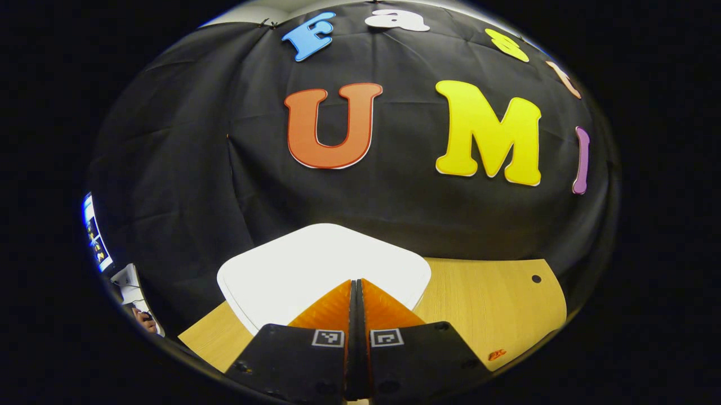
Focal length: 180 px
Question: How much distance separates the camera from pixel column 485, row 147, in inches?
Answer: 13.1 inches

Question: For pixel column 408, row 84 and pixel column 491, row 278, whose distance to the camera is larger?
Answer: pixel column 491, row 278

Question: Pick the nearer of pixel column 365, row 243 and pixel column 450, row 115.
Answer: pixel column 365, row 243

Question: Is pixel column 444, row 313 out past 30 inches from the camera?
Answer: no

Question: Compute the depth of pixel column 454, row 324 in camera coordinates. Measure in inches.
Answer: 11.6 inches

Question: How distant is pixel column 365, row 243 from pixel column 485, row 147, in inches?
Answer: 15.0 inches

